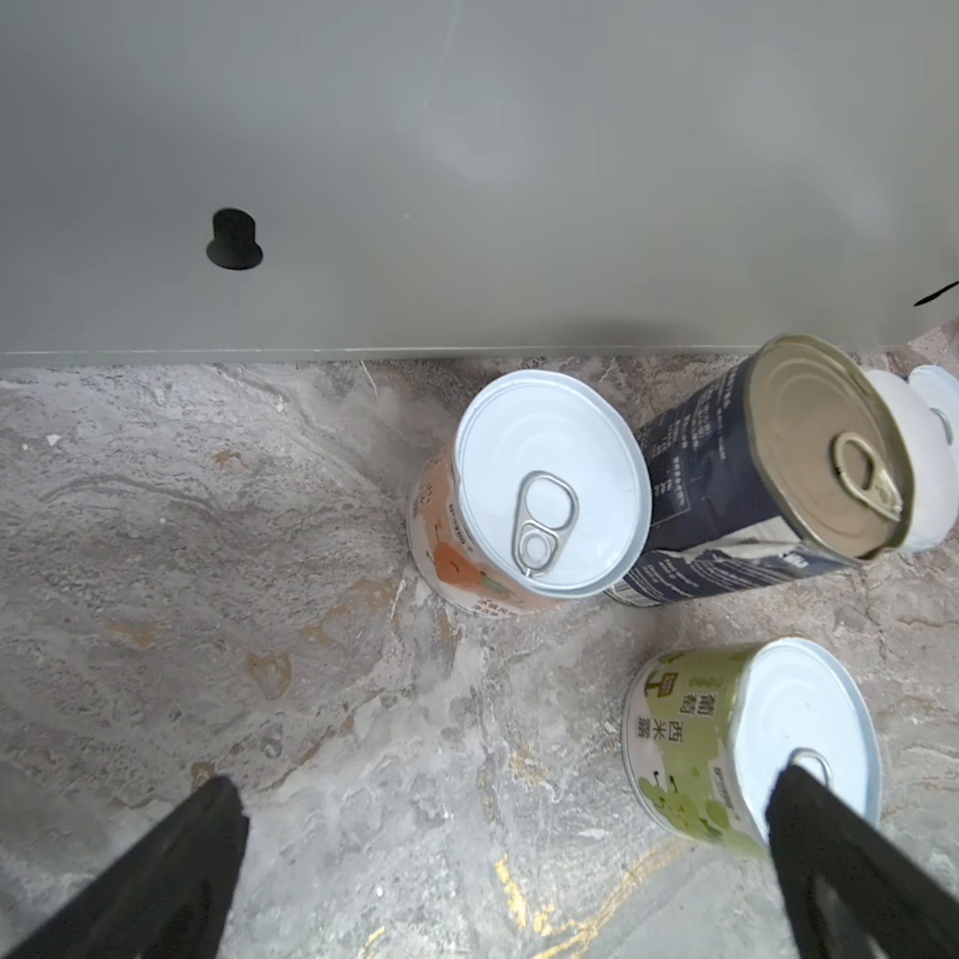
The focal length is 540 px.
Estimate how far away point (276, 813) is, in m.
0.175
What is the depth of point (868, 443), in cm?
18.0
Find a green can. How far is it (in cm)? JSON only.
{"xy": [730, 710], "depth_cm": 18.7}
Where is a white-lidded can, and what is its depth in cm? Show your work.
Pixel: (532, 497)
Opposite edges: (449, 443), (625, 570)
Apparent size = √((625 − 449)² + (570 − 443)²) = 217 px
True size ≈ 7.1 cm
Depth = focal length × true size ÷ apparent size = 540 × 7.1 ÷ 217 = 17.7 cm
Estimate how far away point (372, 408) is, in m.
0.227
